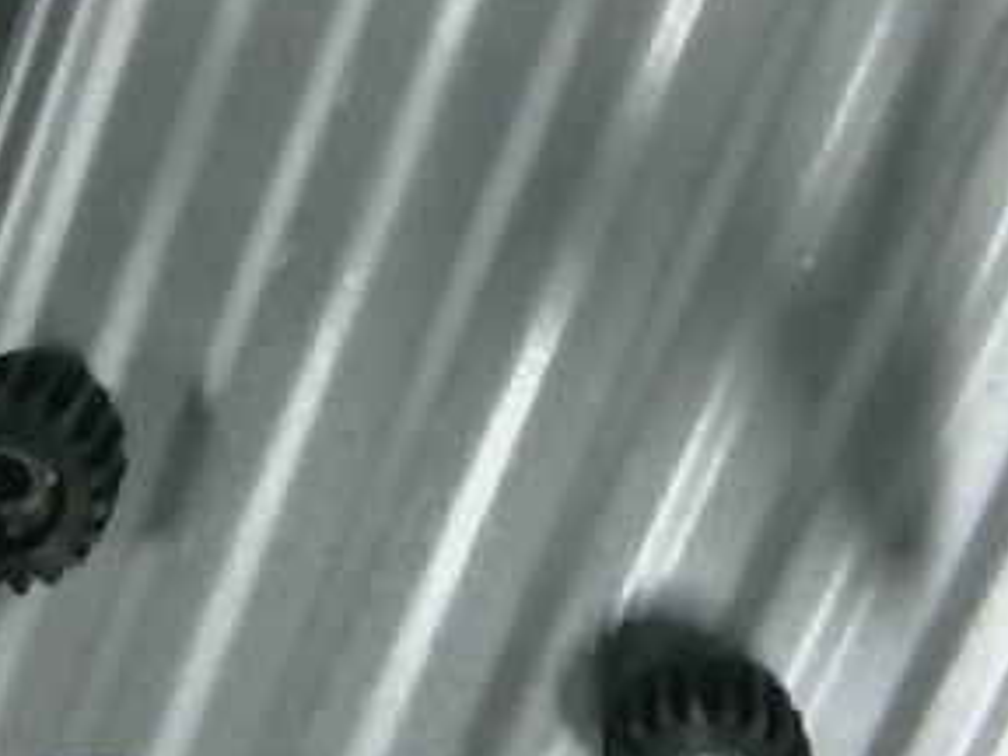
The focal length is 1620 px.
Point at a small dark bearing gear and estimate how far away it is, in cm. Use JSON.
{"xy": [5, 470], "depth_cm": 15.8}
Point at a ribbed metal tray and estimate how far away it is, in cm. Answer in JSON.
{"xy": [659, 68], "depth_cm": 15.9}
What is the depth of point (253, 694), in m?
0.17
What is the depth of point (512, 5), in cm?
15.8
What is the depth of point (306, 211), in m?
0.16
